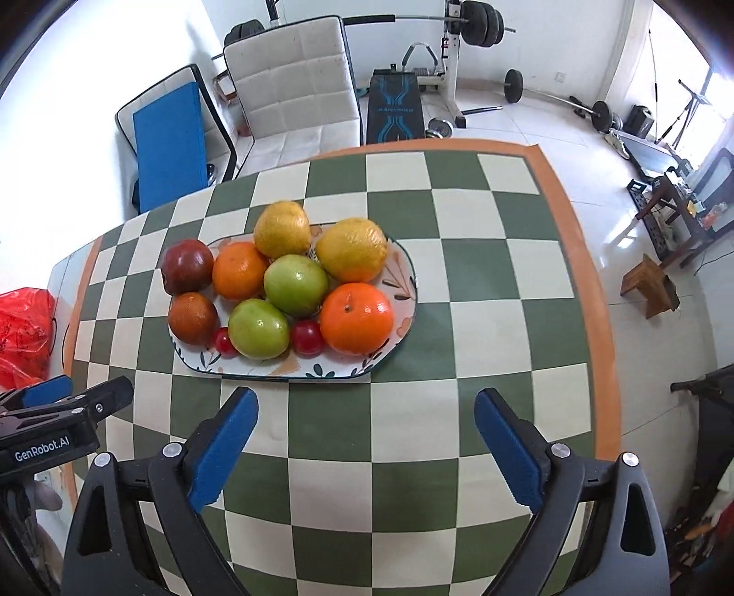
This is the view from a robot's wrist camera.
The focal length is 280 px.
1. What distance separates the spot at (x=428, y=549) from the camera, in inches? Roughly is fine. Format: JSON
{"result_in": 8}
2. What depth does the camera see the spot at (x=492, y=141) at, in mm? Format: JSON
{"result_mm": 345}
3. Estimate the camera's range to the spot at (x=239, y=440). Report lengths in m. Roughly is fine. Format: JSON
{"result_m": 0.10}
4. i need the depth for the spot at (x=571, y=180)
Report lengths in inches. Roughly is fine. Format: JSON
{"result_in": 46}
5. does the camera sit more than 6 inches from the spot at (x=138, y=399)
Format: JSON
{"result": true}
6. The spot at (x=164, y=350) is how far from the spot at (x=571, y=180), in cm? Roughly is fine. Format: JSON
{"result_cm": 188}
